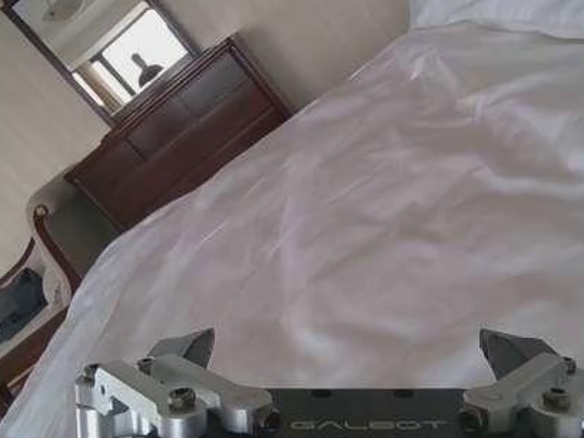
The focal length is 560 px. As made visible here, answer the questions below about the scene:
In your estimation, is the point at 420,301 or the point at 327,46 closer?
the point at 420,301

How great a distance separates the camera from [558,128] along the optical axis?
0.499 m

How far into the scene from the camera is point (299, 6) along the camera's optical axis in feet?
10.357

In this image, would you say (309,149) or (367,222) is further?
(309,149)

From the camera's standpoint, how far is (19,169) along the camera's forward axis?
11.345 ft

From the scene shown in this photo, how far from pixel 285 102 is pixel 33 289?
1.759 m

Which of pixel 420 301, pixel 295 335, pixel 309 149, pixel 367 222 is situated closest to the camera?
pixel 420 301

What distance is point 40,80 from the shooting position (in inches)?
128.97

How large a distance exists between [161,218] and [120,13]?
6.836 feet

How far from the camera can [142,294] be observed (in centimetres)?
99.0

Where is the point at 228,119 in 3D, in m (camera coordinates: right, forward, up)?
(-0.327, 2.915, 0.515)

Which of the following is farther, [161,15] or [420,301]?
[161,15]

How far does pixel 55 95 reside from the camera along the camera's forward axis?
330.4 cm

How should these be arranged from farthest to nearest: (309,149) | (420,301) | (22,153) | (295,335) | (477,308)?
(22,153), (309,149), (295,335), (420,301), (477,308)

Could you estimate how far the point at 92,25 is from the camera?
10.278 ft

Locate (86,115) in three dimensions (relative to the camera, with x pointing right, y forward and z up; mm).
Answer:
(-1206, 3349, 612)

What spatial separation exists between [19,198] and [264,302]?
3327 mm

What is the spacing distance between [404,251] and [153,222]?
3.463ft

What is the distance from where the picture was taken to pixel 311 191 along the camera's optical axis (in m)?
0.797

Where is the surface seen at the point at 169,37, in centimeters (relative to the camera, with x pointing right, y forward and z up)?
(-68.5, 316.6, 101.8)

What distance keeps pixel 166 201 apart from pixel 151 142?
324 mm

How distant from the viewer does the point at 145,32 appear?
3155mm

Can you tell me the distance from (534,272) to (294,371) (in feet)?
0.724
